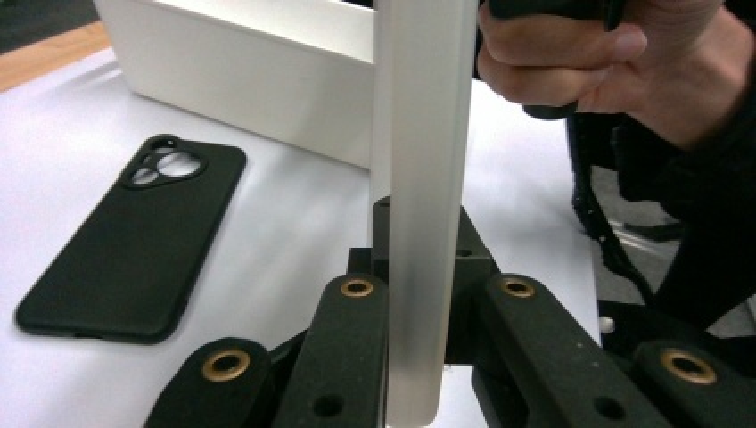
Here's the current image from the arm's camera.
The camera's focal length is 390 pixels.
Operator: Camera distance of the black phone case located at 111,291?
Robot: roughly 0.205 m
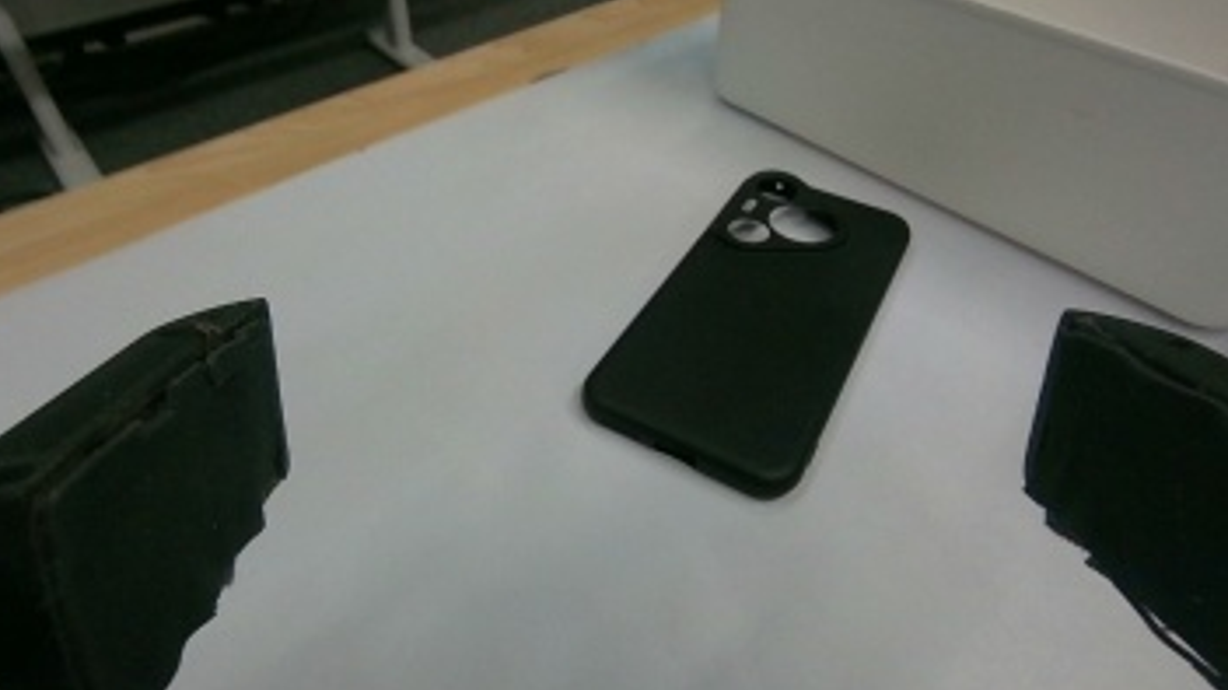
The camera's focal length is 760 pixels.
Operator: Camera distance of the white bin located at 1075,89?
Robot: roughly 0.281 m
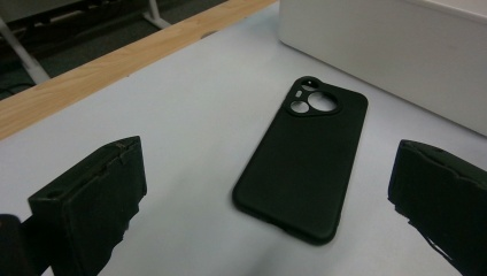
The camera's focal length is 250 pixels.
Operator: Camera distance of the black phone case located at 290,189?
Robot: roughly 0.185 m
